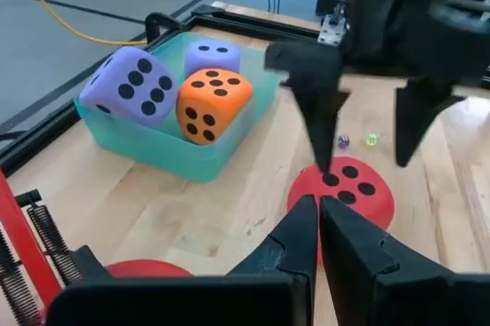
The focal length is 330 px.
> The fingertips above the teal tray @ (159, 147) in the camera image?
nope
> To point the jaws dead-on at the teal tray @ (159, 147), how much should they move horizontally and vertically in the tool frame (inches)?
left: 6.1 in, down: 2.7 in
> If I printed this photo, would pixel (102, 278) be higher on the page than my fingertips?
nope
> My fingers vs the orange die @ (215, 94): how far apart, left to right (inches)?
left: 3.8 in
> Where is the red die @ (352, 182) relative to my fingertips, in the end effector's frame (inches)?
right: 1.9 in, down: 3.0 in, forward: 7.0 in
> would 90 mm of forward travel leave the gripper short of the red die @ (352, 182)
yep
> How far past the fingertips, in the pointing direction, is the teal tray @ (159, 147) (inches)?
9.7 in
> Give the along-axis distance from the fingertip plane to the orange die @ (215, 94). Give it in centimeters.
28.9 cm
